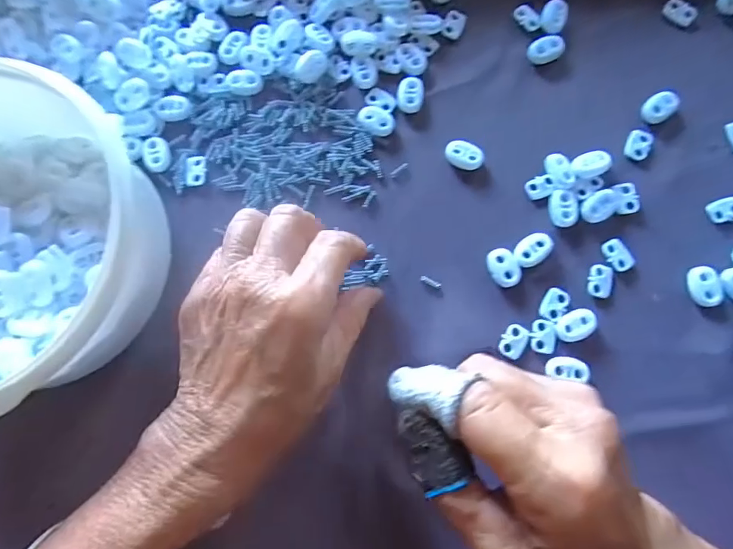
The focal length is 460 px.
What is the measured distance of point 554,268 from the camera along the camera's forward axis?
0.879 feet

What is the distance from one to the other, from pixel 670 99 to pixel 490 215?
0.429 feet

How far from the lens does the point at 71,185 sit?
244 millimetres

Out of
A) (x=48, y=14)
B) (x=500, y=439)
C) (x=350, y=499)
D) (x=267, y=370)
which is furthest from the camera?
(x=48, y=14)

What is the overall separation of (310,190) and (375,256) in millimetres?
57

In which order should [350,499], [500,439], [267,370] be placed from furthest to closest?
[350,499] → [267,370] → [500,439]

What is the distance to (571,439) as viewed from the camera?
0.16 metres

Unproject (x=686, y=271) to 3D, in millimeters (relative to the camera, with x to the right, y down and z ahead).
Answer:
(183, -2, 265)

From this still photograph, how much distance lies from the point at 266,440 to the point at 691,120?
30.6 cm

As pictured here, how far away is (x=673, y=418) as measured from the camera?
25.3cm

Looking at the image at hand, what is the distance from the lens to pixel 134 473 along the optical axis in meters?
0.19

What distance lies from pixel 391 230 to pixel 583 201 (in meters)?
0.11

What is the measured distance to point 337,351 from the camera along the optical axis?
8.70 inches

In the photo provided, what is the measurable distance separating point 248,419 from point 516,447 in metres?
0.10

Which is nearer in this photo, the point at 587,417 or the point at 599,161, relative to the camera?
the point at 587,417

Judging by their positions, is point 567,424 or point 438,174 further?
point 438,174

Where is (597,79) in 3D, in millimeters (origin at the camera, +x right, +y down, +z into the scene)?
(145, -123, 291)

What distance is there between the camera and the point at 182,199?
280 mm

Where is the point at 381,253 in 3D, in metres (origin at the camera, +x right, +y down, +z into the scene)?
(0.009, -0.012, 0.272)

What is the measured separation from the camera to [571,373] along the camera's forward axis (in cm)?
25.1

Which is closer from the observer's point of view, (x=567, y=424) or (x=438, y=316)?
(x=567, y=424)

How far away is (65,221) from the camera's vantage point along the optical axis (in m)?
0.24

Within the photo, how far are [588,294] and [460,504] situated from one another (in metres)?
0.15
